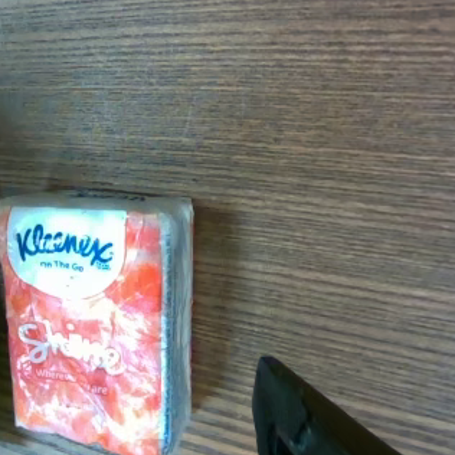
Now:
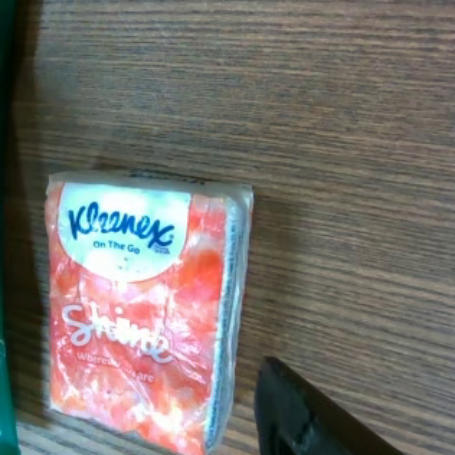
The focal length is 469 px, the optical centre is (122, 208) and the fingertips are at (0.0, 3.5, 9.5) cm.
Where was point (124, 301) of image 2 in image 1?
[74, 318]
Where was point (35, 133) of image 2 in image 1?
out of view
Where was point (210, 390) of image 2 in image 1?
[161, 399]
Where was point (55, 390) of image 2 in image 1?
[18, 408]
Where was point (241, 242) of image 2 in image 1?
[178, 254]
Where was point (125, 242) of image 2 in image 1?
[70, 261]
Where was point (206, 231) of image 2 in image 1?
[142, 246]
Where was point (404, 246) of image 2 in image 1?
[336, 247]
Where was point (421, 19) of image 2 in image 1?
[330, 33]
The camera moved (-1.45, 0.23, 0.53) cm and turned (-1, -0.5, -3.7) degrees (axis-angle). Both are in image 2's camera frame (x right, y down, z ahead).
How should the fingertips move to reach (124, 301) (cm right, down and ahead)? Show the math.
Match in image 1: (74, 318)
Lens distortion: small
Without the rotation = (74, 318) rotated by (1, 0.5, 3.7) degrees = (72, 306)
Parallax in x = 72 - 124 = -52 px
Pixels from centre = 72 - 122 = -50 px
Depth = (focal length × move right - pixels from centre × move ahead) / parallax = (469 × (-1.45) - (-50) × 0.53) / (-52) = (-680.05 - (-26.5)) / (-52) = -653.55 / (-52) = 12.6 cm
Right of the camera = (x - centre x) × depth / focal length = (124 - 122) × 12.6 / 469 = 0.1 cm
Down from the camera = (y - centre y) × depth / focal length = (301 - 208) × 12.6 / 469 = 2.5 cm
From the fingertips = (right, down, depth) - fingertips = (0.1, 2.5, 12.6) - (0.0, 3.5, 9.5) = (0.1, -1.0, 3.1) cm
Between the fingers? no
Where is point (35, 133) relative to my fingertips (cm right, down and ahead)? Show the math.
Match in image 1: out of view, so can't triangulate
Estimated depth ≈ 15.9 cm
Right of the camera = (x - centre x) × depth / focal length = (35 - 122) × 15.9 / 469 = -2.9 cm
Down from the camera = (y - centre y) × depth / focal length = (133 - 208) × 15.9 / 469 = -2.5 cm
From the fingertips = (right, down, depth) - fingertips = (-2.9, -2.5, 15.9) - (0.0, 3.5, 9.5) = (-2.9, -6.0, 6.4) cm
Between the fingers? no
